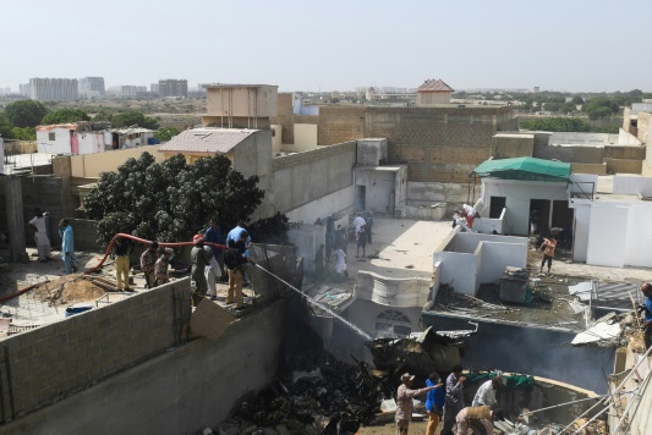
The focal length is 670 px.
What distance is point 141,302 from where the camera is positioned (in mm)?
10776

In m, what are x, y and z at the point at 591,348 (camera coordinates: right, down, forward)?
(5.25, 2.60, 13.41)

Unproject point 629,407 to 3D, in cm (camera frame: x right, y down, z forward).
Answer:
(375, 235, 839)

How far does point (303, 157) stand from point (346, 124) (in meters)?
9.83

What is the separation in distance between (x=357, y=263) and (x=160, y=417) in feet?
29.4

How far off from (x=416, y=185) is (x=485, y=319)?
14.2 meters

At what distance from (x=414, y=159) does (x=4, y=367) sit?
876 inches

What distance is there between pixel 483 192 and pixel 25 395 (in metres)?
17.2

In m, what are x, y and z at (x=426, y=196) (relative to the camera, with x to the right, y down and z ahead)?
(4.18, -0.89, 28.30)

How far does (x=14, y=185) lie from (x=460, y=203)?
57.2ft

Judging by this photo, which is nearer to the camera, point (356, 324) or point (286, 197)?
point (356, 324)

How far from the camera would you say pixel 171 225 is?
1436 cm

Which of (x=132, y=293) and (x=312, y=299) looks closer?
(x=132, y=293)

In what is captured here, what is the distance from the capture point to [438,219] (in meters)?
25.7

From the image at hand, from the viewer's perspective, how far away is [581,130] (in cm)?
6778

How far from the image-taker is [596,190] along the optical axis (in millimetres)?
23235

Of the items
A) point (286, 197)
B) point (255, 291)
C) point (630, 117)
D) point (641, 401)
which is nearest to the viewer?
point (641, 401)

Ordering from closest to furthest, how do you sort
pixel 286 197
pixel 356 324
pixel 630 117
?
pixel 356 324 → pixel 286 197 → pixel 630 117

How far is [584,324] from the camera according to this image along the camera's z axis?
1426 centimetres

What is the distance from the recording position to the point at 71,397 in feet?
31.4

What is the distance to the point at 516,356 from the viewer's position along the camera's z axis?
1436 cm

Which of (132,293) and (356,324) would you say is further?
(356,324)

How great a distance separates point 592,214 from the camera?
18.9 m
